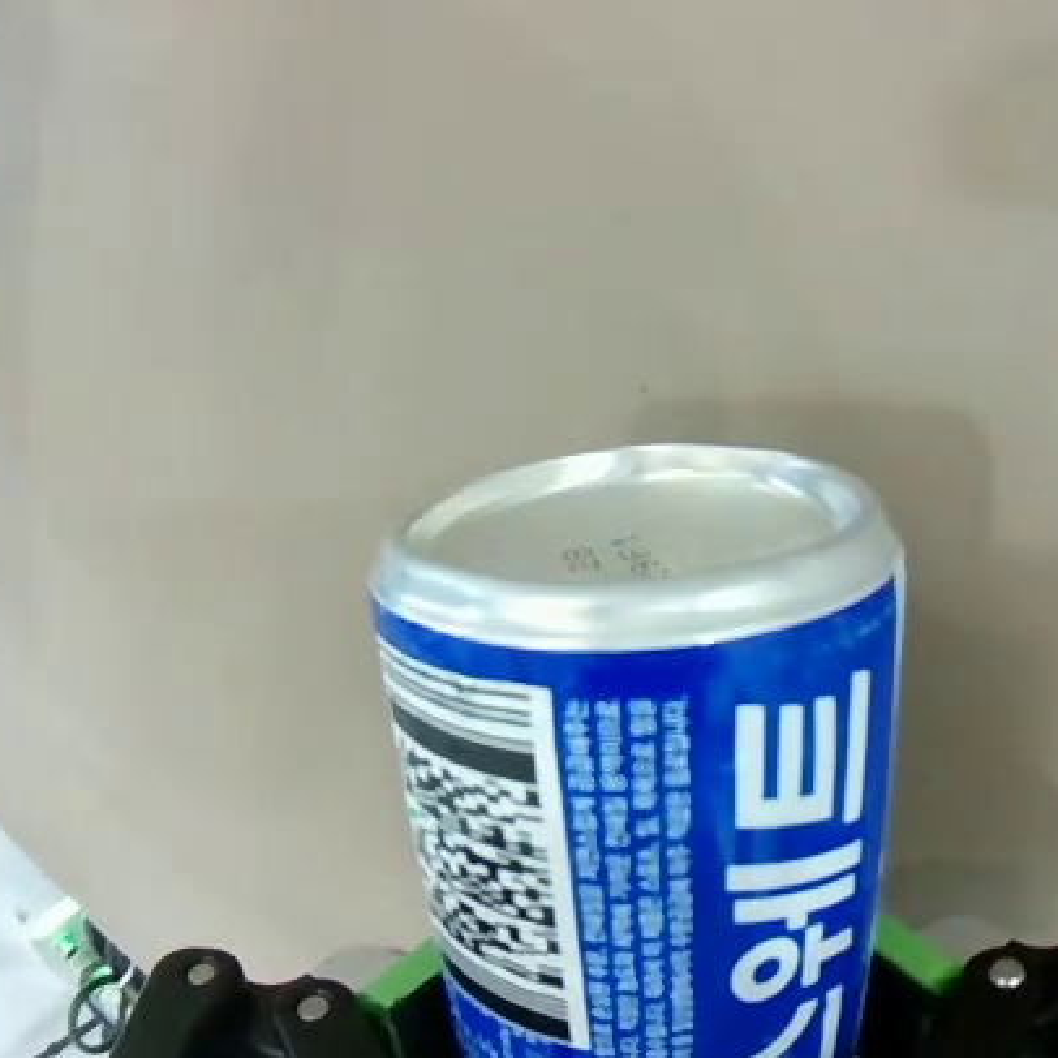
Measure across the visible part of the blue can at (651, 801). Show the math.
Actual size ≈ 4.6 cm
Opposite edges: (405, 801), (889, 801)
Size in the image = 889 - 405 = 484 px
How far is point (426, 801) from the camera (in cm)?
8.4
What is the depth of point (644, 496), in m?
0.097
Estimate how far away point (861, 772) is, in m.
0.079
